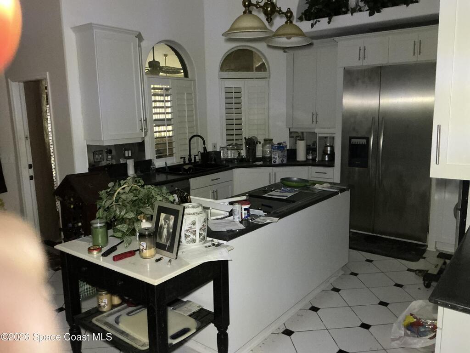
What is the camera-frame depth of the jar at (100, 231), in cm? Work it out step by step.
Edge pixels: (99, 218), (101, 248)
Real size across the line of sight ~ 18.1 cm
Size in pixels = sqrt((101 - 99)**2 + (248 - 218)**2) = 30 px
Focal length ~ 380 px
Depth = focal length * real size / size in pixels = 380 * 18.1 / 30 = 229.3 cm
